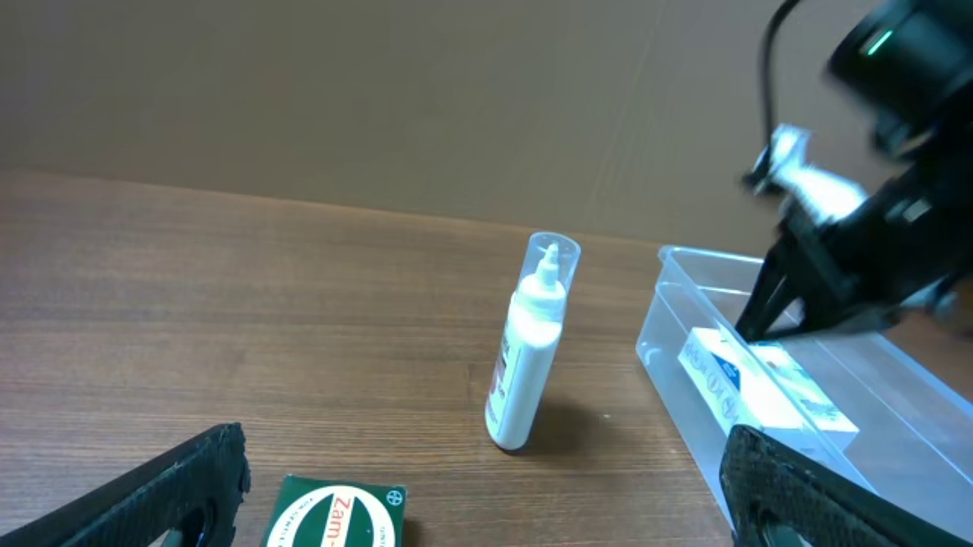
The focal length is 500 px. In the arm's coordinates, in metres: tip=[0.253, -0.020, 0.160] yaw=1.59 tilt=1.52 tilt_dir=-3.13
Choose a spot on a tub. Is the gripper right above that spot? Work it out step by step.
Tub: pixel (707, 411)
Where the gripper would land: below the picture
Error right in the picture ≈ 0.163 m
Error up in the picture ≈ 0.172 m
Picture right, in the arm's axes = (cos(yaw), sin(yaw)) = (cos(1.59), sin(1.59)) = (-0.019, 1.000)
Picture up, in the arm's axes = (-sin(yaw), cos(yaw)) = (-1.000, -0.019)
Move = error right × picture right + error up × picture up = 0.163 × (-0.019, 1.000) + 0.172 × (-1.000, -0.019) = (-0.175, 0.160) m
Goal = tip + move = (0.253, -0.020) + (-0.175, 0.160) = (0.078, 0.140) m
Length of the move = √((-0.175)² + 0.160²) = 0.237 m
Lined up (within 0.02 m)? 0.237 ≥ 0.02, so no
